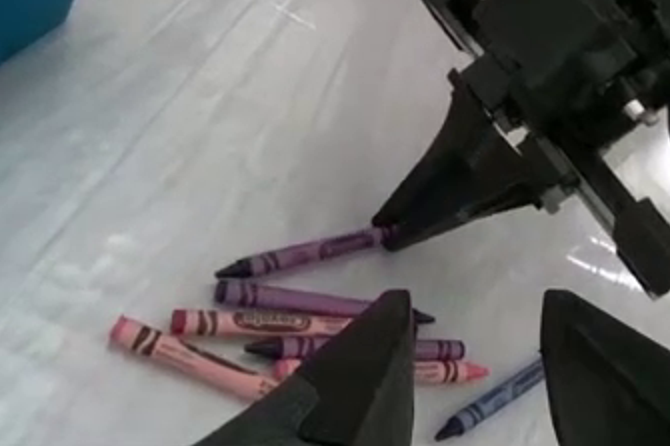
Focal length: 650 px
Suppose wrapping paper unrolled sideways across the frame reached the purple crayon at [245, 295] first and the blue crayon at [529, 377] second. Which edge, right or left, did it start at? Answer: left
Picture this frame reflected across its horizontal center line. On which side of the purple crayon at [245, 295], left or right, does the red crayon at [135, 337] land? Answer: left
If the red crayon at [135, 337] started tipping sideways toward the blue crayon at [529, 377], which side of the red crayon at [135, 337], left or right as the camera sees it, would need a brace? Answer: right
